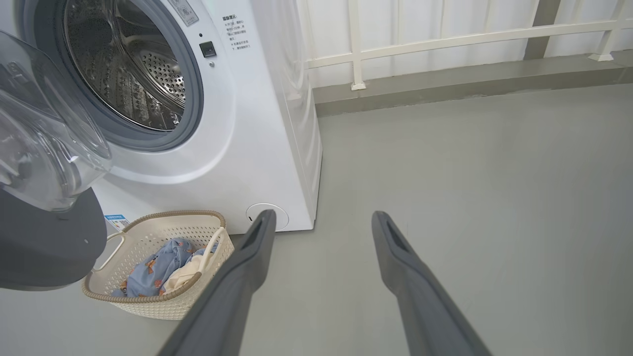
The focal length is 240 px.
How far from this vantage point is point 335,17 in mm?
1062

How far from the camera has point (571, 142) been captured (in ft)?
2.407

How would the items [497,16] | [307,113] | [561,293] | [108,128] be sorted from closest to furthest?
[561,293], [108,128], [307,113], [497,16]

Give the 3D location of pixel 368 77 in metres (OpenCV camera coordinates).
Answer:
(0.286, -0.520, 1.291)

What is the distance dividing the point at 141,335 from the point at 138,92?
0.598 metres

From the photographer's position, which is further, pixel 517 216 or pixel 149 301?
pixel 517 216

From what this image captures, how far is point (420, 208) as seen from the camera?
2.113ft

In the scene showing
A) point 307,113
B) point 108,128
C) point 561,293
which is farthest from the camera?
point 307,113

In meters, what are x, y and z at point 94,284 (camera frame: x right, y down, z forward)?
(-0.461, 0.228, 0.497)

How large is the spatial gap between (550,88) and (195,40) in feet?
4.587

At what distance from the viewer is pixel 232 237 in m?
0.680

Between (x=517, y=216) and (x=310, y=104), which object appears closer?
(x=517, y=216)

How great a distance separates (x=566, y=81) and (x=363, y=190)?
108.6 centimetres

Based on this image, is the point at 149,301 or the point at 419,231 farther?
the point at 419,231

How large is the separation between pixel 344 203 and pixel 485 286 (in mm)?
372

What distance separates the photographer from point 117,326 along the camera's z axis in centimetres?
53.7

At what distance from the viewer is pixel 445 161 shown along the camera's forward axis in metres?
0.780

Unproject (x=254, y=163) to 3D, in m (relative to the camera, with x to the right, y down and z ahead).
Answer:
(-0.123, -0.027, 0.505)

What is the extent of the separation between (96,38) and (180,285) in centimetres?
62.0

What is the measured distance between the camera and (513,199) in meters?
0.607

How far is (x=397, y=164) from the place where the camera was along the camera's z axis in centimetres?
81.4

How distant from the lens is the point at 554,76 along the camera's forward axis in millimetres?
1006

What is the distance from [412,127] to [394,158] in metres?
0.239
